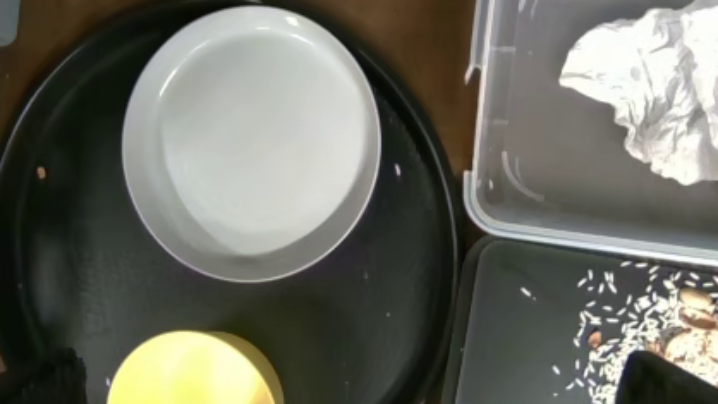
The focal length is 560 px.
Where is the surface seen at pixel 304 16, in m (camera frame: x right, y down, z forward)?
(-0.037, -0.128, 0.377)

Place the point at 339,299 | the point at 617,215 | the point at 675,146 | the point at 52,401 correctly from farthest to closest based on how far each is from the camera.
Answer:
the point at 339,299, the point at 617,215, the point at 675,146, the point at 52,401

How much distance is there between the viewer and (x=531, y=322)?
0.36 metres

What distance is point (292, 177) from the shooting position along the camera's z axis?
0.39 metres

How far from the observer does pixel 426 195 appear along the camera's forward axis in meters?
0.37

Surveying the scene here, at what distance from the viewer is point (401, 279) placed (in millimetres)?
378

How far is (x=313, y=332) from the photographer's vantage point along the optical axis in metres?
0.39

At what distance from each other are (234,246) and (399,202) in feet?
0.40

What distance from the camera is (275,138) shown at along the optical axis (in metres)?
0.39

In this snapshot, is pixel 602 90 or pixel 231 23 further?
pixel 231 23

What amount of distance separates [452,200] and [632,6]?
0.539 ft

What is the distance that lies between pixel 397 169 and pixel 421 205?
0.03 meters

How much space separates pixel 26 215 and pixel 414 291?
310mm

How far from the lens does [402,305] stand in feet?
1.24

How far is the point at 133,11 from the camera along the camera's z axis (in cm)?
39.8

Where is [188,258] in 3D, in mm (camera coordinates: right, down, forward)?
(-120, 40, 392)

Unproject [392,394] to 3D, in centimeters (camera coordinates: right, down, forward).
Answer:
(2.2, 12.8, 38.0)

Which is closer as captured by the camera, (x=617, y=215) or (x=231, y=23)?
(x=617, y=215)

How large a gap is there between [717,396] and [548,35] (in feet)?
1.03

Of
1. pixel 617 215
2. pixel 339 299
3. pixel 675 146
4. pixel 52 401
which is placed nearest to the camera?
pixel 52 401

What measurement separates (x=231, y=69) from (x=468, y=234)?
0.20 m

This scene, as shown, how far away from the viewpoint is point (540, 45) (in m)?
0.35

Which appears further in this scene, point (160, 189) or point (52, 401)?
point (160, 189)
